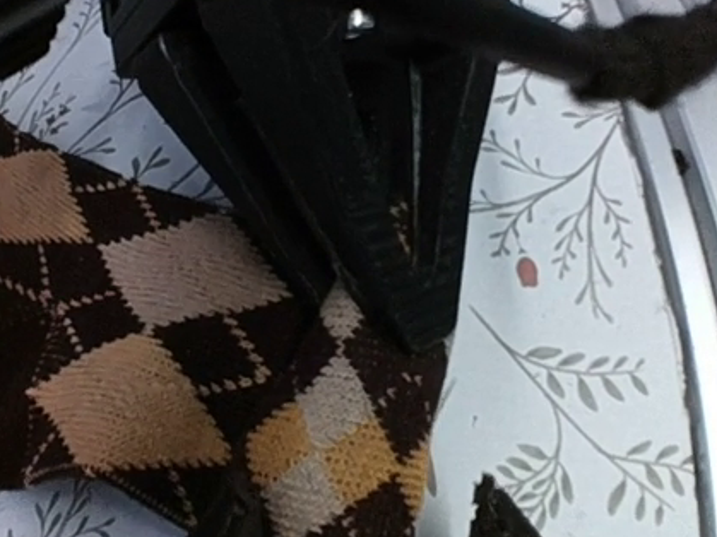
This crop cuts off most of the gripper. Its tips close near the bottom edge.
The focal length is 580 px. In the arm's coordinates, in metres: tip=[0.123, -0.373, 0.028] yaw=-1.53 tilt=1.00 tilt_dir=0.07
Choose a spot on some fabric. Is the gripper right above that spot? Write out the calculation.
Fabric: pixel (89, 322)
Where the gripper would land: (363, 514)
Error right in the image ~ -0.066 m
Error up in the image ~ 0.042 m
Image right, in the arm's axes = (cos(yaw), sin(yaw)) = (cos(-1.53), sin(-1.53)) = (0.041, -0.999)
Image up, in the arm's axes = (-sin(yaw), cos(yaw)) = (0.999, 0.041)
Move = error right * image right + error up * image up = -0.066 * (0.041, -0.999) + 0.042 * (0.999, 0.041) = (0.039, 0.068) m
Goal = tip + move = (0.123, -0.373) + (0.039, 0.068) = (0.162, -0.305) m
Distance to move = sqrt(0.039**2 + 0.068**2) = 0.078 m
Lined up (within 0.02 m)? 0.078 >= 0.02, so no
